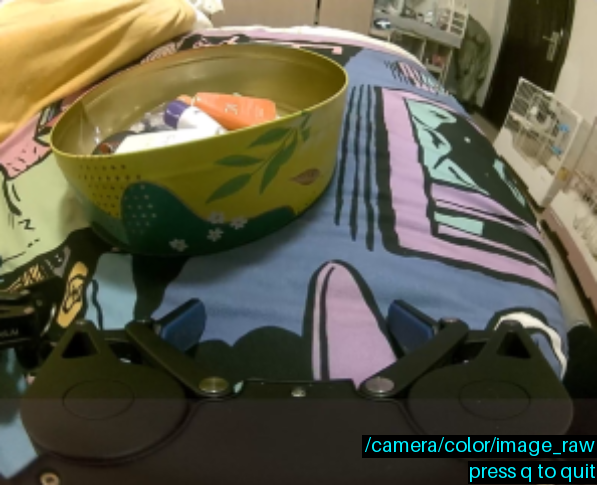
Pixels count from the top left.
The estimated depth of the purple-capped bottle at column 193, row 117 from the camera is 185 mm.
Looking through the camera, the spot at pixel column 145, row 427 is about 39 mm away.
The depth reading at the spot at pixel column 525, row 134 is 1221 mm.
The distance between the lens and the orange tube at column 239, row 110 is 224 mm.
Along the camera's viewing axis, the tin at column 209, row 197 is 153 mm out.
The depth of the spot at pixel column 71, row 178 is 140 mm.
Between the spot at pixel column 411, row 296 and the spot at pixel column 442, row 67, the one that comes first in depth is the spot at pixel column 411, row 296.
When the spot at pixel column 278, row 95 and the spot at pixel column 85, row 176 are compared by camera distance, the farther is the spot at pixel column 278, row 95.
